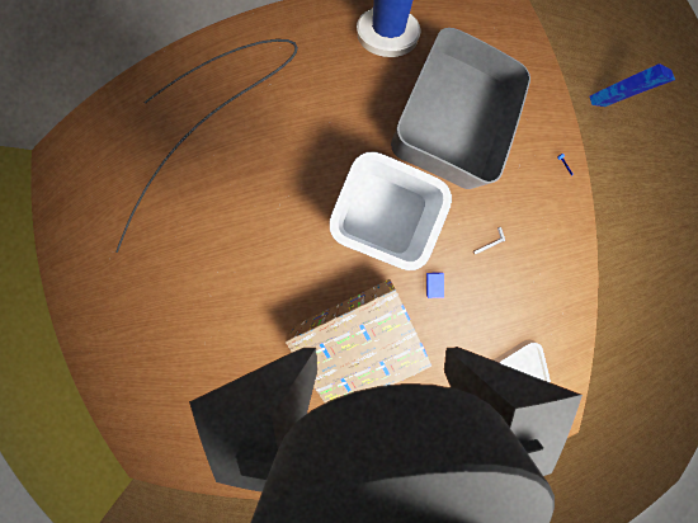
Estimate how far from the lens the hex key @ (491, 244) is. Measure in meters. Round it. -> 0.36 meters.
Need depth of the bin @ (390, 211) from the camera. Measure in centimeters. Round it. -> 36 centimeters.
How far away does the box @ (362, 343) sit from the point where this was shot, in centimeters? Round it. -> 32 centimeters.
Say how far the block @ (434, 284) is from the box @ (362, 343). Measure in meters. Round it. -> 0.12 meters.
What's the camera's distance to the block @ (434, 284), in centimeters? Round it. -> 36 centimeters.
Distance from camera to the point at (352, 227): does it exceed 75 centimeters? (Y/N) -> N.
